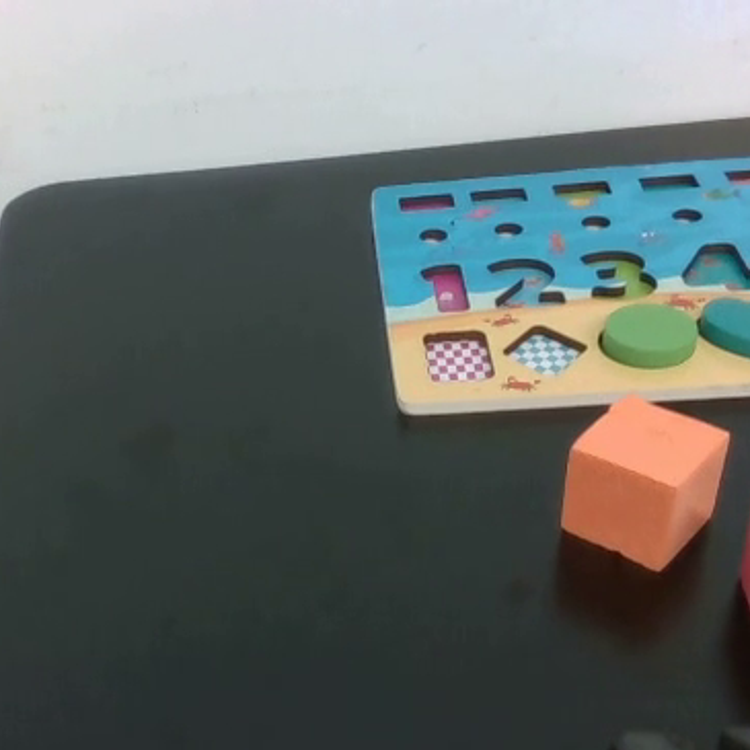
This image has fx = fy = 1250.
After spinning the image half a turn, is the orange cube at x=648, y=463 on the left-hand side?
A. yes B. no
A. yes

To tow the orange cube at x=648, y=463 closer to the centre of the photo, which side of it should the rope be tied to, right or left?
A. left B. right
A. left

